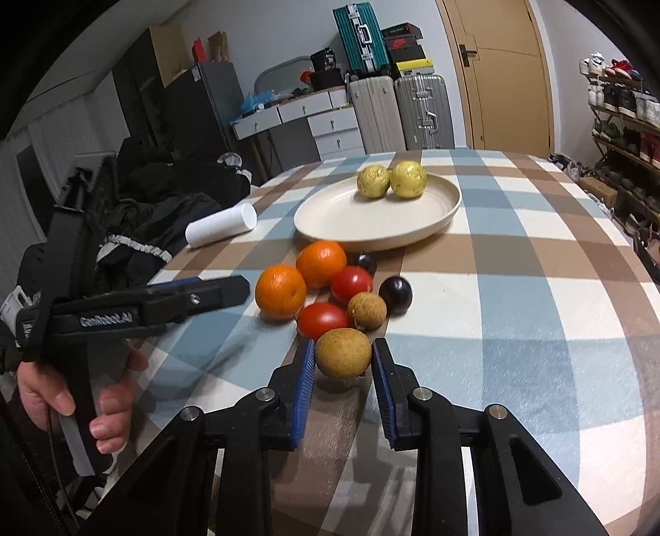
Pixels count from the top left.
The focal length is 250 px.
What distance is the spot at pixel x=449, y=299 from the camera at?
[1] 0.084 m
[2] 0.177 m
2

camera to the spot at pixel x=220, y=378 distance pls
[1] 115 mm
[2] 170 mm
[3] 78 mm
2

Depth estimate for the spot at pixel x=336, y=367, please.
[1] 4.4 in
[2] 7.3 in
1

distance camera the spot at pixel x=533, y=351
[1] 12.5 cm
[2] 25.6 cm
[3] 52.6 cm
1

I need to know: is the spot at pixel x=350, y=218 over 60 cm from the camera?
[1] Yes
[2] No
2

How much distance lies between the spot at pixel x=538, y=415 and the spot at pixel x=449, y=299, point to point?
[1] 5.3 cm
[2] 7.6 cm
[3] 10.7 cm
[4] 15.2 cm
3

